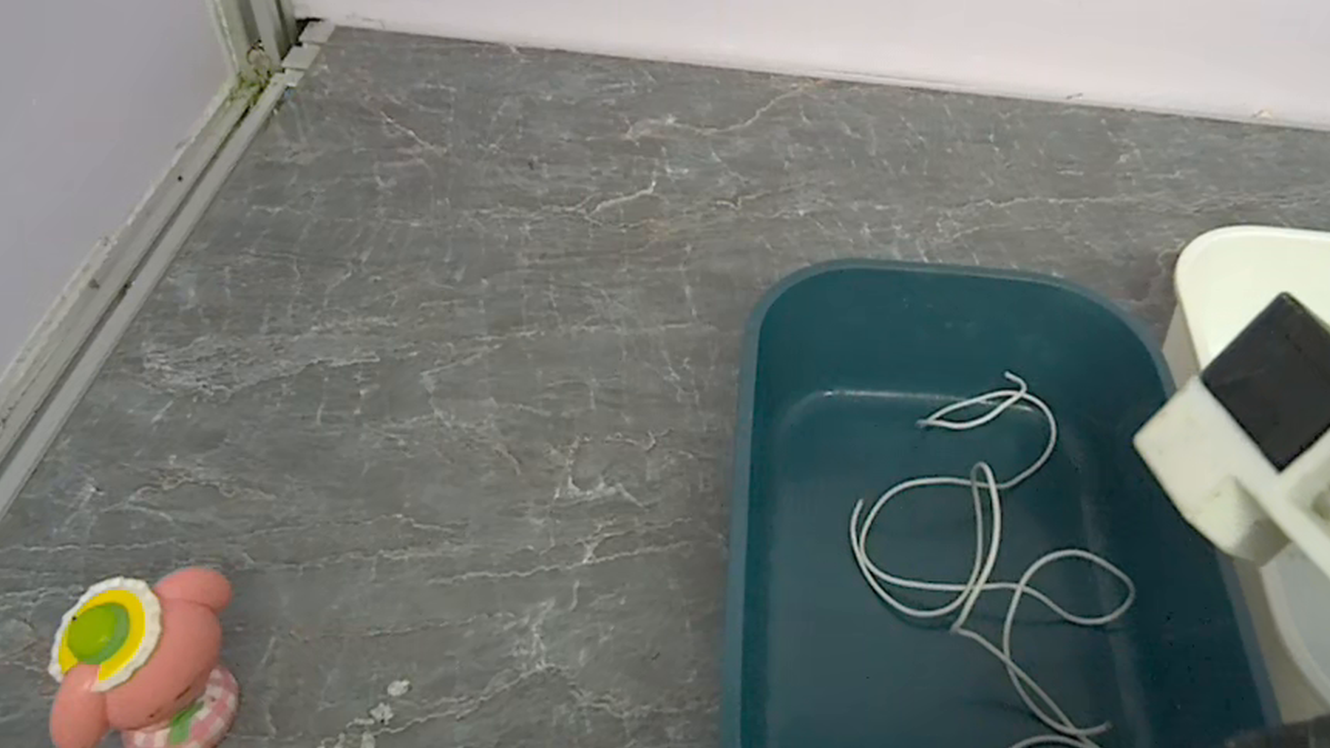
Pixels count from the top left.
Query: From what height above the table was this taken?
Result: 33.9 centimeters.
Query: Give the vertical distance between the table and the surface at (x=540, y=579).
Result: 0.0 centimeters.
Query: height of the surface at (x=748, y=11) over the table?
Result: 1.8 centimeters.
